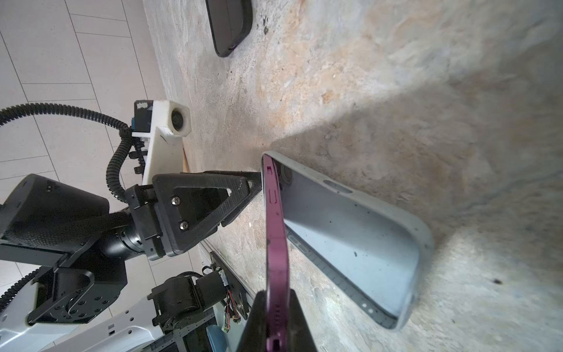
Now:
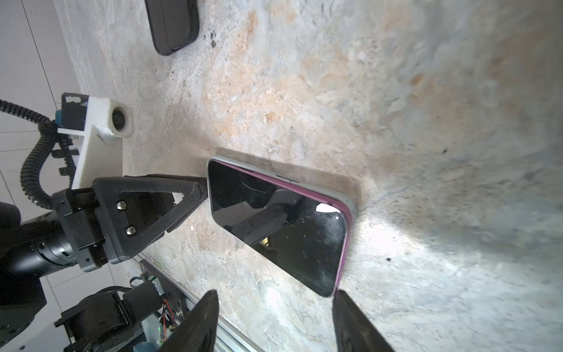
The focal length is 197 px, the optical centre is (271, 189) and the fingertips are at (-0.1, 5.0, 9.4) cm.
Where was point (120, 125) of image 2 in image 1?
[179, 125]
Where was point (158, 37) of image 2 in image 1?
[219, 40]
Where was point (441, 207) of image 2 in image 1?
out of view
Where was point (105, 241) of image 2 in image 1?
[163, 234]
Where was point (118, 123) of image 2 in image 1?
[177, 123]
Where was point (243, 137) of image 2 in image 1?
[297, 126]
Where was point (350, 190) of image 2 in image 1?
[443, 179]
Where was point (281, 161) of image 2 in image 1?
[340, 148]
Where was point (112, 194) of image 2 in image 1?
[167, 190]
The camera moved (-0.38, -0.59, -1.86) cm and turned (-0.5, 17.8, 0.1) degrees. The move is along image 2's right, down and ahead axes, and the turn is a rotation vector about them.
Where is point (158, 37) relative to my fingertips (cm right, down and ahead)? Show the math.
Same point in image 1: (219, 40)
Lens distortion: small
With the camera's turn undone = (219, 40) rotated by (0.5, -17.8, -0.1) degrees = (144, 15)
Shift in y = 15 - 37 = -22 px
Pixels from centre = 15 - 189 = -174 px
Depth = (focal length * move down - pixels from centre * move ahead) / shift = (197 * (-0.59) - (-174) * (-1.86)) / (-22) = (-116.23 - 323.64) / (-22) = -439.87 / (-22) = 20.0 cm
Right of the camera ≈ -11.4 cm
Down from the camera ≈ -14.5 cm
From the fingertips = (right, down, depth) - fingertips = (-11.4, -14.5, 20.0) - (-0.1, 5.0, 9.4) = (-11.3, -19.5, 10.6) cm
Between the fingers? no
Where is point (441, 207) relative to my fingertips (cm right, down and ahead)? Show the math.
Same point in image 1: out of view, so can't triangulate
Estimated depth ≈ 10.2 cm
Right of the camera = (x - centre x) * depth / focal length = (441 - 271) * 10.2 / 197 = 8.8 cm
Down from the camera = (y - centre y) * depth / focal length = (207 - 189) * 10.2 / 197 = 0.9 cm
From the fingertips = (right, down, depth) - fingertips = (8.8, 0.9, 10.2) - (-0.1, 5.0, 9.4) = (8.9, -4.1, 0.8) cm
Between the fingers? no
